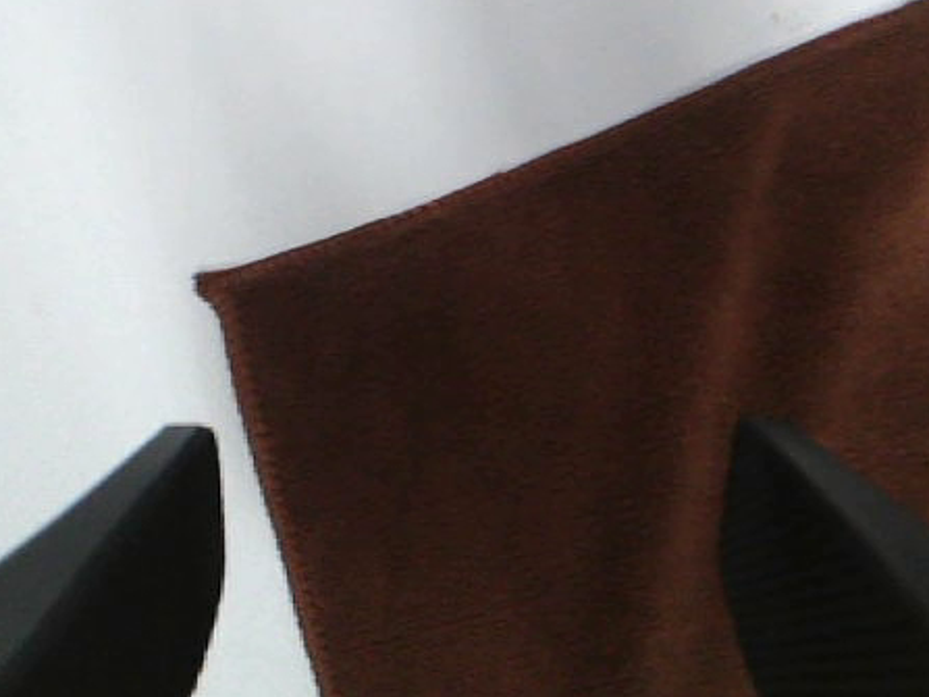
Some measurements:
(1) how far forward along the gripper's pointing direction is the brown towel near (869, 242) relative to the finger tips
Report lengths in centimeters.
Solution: roughly 10.5 cm
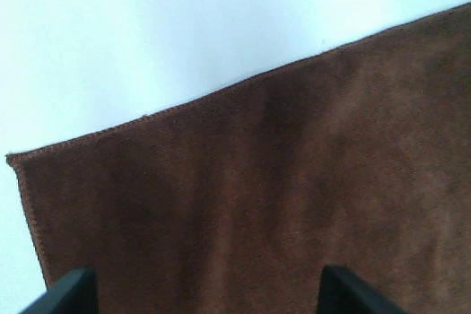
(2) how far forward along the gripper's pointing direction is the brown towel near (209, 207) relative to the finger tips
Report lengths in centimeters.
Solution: roughly 10.8 cm
